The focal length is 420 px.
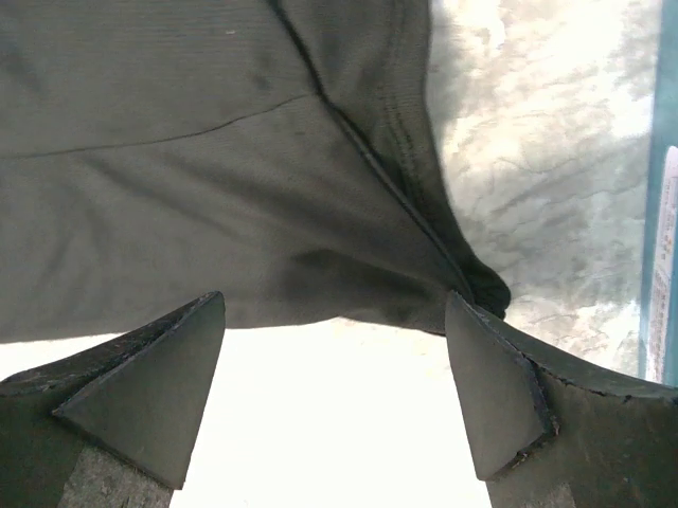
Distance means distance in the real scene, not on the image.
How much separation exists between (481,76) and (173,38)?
0.111 meters

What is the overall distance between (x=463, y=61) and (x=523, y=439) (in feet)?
0.375

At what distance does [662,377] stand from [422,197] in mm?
110

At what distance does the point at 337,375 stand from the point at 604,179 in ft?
0.445

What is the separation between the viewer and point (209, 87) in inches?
6.13

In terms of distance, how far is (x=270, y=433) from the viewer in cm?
21.9

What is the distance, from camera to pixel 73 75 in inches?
6.47

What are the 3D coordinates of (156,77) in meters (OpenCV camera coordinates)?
(-0.073, -0.067, 0.158)

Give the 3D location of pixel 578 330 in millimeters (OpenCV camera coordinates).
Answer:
(92, 31, 164)

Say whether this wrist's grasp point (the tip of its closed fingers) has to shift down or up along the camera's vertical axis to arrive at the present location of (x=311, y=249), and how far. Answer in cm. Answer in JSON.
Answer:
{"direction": "up", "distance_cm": 2.0}

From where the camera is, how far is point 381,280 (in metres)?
0.168

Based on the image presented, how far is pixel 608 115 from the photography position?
0.440 ft

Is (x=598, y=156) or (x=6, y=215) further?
(x=6, y=215)

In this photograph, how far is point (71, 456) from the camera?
0.068 m

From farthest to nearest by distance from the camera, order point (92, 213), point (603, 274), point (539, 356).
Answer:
point (92, 213), point (603, 274), point (539, 356)

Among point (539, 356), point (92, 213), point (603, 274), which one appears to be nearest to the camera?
point (539, 356)

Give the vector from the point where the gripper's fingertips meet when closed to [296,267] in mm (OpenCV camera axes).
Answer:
(-16, -12, 26)

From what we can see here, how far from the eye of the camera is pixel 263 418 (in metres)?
0.216

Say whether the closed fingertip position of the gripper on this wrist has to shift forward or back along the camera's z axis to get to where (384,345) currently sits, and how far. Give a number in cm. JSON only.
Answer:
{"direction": "forward", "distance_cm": 3.5}

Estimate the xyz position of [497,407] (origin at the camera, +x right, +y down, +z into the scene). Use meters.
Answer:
(0.034, 0.036, 0.095)

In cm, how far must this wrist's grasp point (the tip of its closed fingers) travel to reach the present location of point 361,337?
4.2

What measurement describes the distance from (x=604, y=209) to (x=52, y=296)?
25.4cm

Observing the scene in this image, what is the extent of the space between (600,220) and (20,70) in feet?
0.763

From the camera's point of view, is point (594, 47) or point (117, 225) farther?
point (117, 225)

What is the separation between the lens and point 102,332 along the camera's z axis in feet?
0.703

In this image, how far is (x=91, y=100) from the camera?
0.547ft
